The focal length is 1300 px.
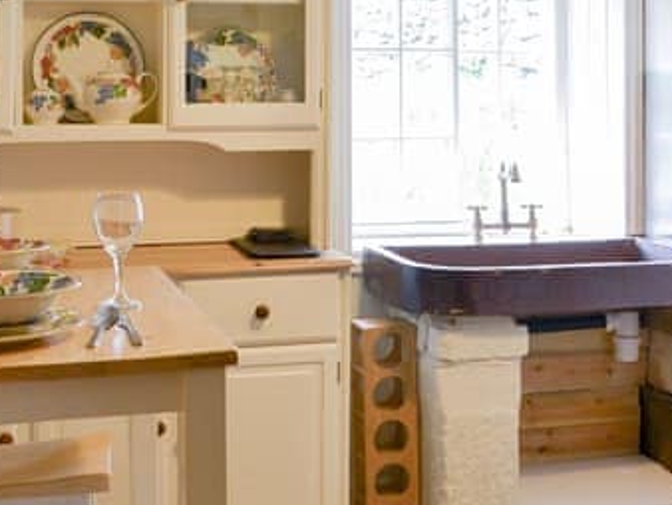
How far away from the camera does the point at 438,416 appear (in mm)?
3564

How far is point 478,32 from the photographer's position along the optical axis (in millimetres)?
4345

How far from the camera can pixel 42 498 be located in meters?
2.18

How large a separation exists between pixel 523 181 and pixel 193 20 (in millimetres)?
1356

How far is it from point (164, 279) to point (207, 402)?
77cm

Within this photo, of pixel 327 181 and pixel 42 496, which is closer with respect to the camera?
pixel 42 496

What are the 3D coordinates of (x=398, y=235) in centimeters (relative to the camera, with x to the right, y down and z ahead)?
(20, -6, 424)

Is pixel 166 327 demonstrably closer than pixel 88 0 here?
Yes

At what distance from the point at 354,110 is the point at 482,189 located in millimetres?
500

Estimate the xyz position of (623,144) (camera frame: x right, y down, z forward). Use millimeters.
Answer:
(928, -351, 4150)

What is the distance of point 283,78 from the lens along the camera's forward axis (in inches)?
142

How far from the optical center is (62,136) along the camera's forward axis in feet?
11.4

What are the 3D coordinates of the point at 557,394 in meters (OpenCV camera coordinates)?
(0.71, 0.45, 4.12)

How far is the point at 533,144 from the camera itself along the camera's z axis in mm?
4407

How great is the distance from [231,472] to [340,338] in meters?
0.44

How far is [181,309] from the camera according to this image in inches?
85.4

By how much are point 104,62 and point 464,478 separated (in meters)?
1.50

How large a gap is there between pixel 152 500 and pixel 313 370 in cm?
106

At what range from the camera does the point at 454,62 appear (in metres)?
4.33

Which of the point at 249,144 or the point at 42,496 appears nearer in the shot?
the point at 42,496

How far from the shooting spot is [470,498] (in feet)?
11.6
